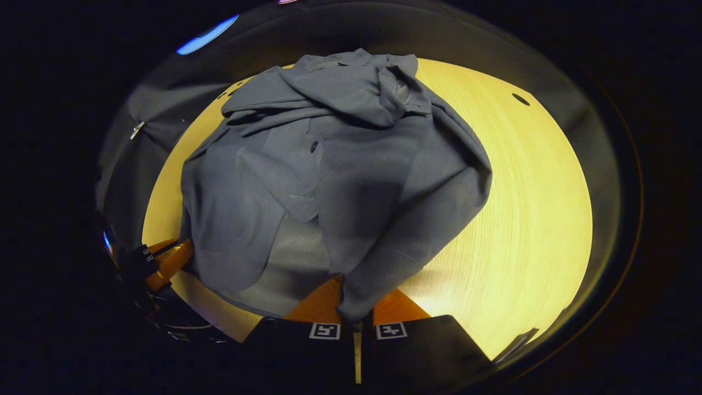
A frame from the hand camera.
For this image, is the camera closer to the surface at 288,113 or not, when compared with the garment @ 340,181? no
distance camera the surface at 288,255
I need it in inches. The depth is 5.8in.
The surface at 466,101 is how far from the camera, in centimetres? Approximately 20.2cm.
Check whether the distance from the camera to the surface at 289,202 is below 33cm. yes
